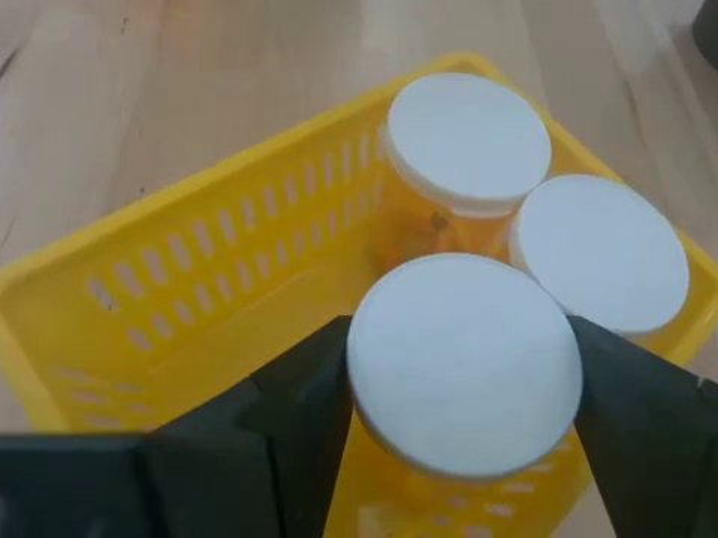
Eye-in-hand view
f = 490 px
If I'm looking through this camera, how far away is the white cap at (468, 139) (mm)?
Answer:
I'd say 129mm.
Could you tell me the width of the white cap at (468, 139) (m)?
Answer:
Approximately 0.044m.
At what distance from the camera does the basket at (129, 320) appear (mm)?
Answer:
The basket at (129, 320) sits about 130mm away.
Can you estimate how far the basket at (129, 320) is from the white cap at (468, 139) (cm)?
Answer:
10.3cm
